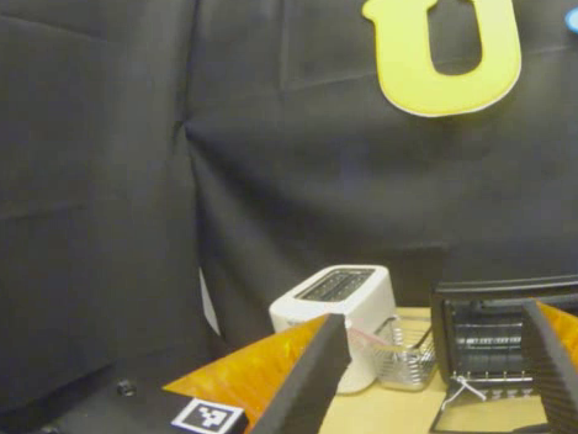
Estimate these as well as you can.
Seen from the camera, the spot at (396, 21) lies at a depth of 74 centimeters.
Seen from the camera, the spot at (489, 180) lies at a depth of 70 centimeters.
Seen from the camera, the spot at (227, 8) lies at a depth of 97 centimeters.
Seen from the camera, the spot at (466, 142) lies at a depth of 71 centimeters.
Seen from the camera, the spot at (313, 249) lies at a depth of 94 centimeters.
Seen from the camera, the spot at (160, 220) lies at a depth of 91 centimeters.
